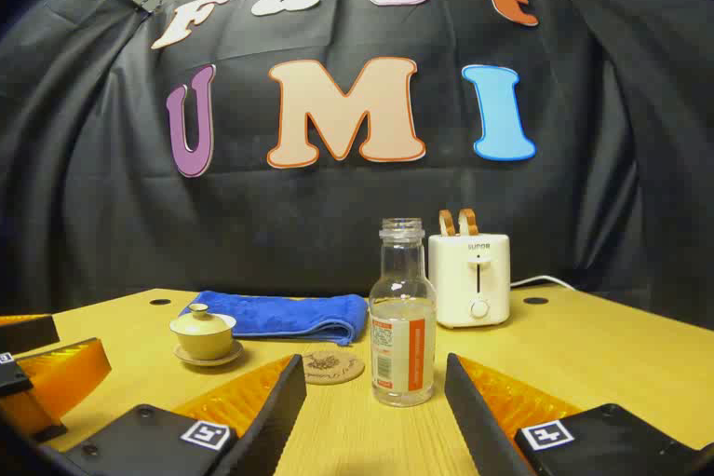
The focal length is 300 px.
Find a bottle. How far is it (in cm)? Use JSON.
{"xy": [403, 327], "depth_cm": 25.7}
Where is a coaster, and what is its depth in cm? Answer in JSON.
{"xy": [332, 366], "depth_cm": 36.7}
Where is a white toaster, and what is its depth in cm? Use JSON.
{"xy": [470, 278], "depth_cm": 48.1}
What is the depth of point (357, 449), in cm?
19.3
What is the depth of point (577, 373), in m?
0.275
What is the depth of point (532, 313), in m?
0.543
